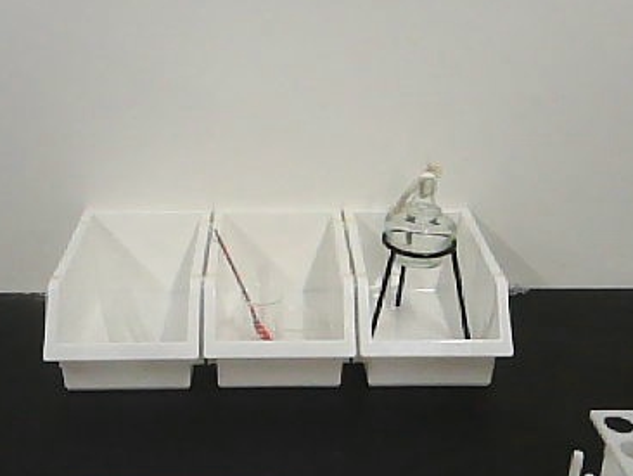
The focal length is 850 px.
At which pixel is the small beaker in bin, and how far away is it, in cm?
(246, 328), 98.7 cm
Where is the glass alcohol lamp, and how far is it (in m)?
(419, 232), 0.937 m
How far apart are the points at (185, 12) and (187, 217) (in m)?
0.241
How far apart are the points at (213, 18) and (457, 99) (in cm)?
29.3
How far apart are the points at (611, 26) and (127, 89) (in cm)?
55.3
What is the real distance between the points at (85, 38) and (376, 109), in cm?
33.8
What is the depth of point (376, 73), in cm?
96.9
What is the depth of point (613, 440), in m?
0.676
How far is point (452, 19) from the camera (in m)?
0.948
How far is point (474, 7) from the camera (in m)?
0.943
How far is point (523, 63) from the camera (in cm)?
96.8
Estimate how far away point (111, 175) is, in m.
1.015
